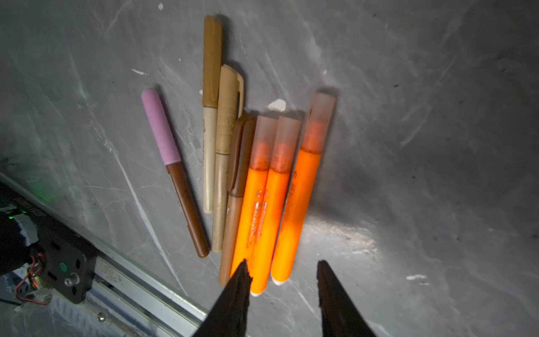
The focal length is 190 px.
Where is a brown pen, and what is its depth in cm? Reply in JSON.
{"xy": [246, 123], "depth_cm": 13.0}
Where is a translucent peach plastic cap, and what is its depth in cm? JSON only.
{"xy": [266, 124], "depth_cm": 12.8}
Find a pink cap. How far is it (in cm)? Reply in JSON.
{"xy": [154, 109], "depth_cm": 15.1}
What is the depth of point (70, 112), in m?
0.19
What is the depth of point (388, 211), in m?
0.13
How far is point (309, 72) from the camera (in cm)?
12.8
